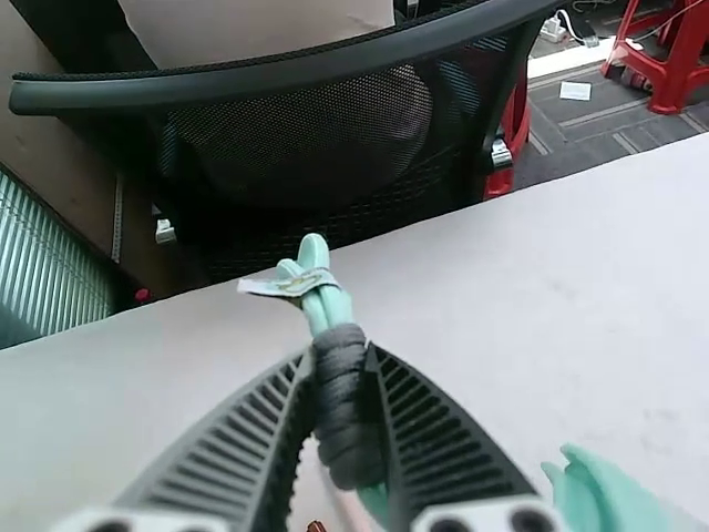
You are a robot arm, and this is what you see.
Q1. Estimate how far from the lens point x=555, y=37 is. Answer in cm. Number only.
A1. 188.2

Q2. Estimate how far from the lens point x=259, y=319 is. Answer in cm. Number only.
A2. 43.5

Q3. Estimate how far from the lens point x=89, y=469 is. Answer in cm. Number only.
A3. 38.1

